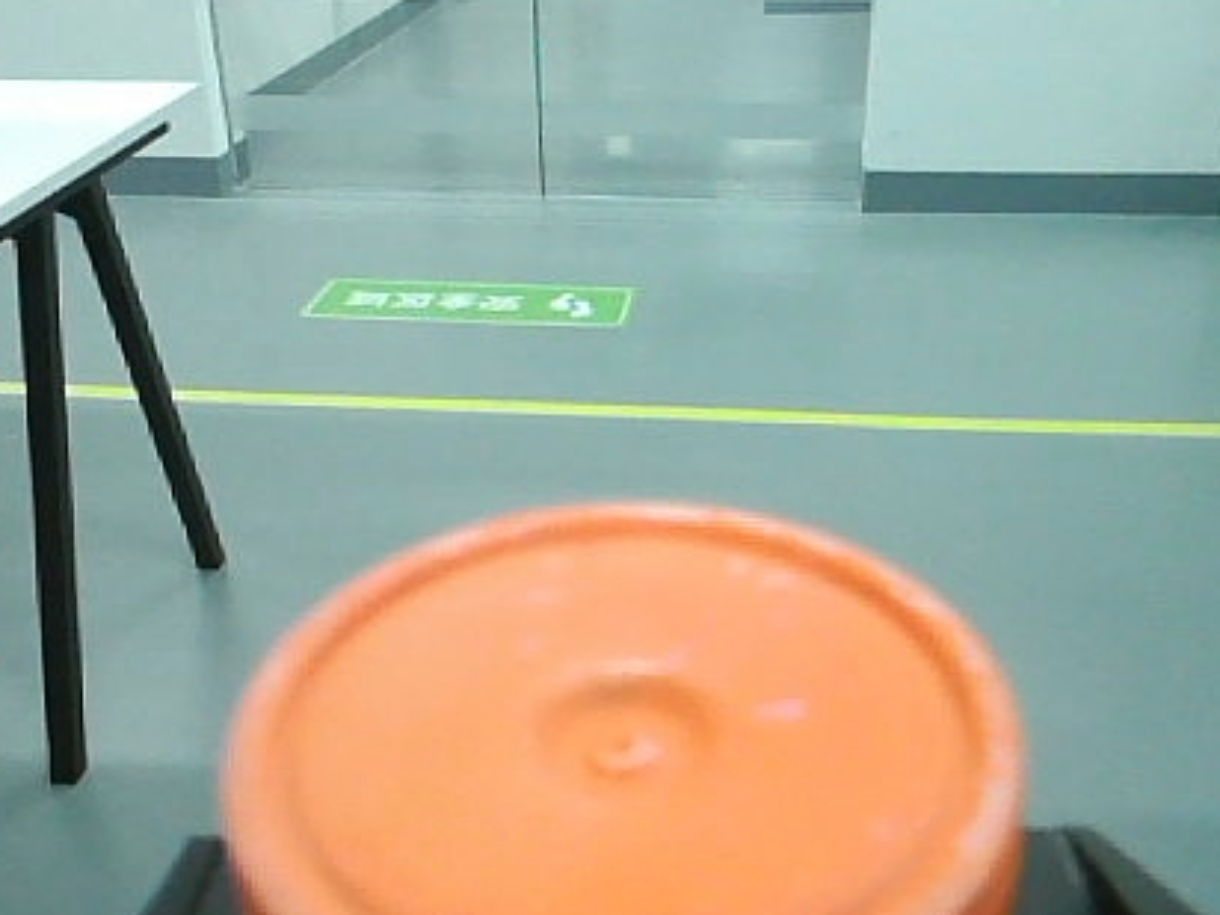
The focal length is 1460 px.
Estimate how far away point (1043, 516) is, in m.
2.33
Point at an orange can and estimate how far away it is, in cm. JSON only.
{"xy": [626, 803], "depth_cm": 7.7}
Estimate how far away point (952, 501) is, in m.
2.38
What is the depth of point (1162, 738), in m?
1.81
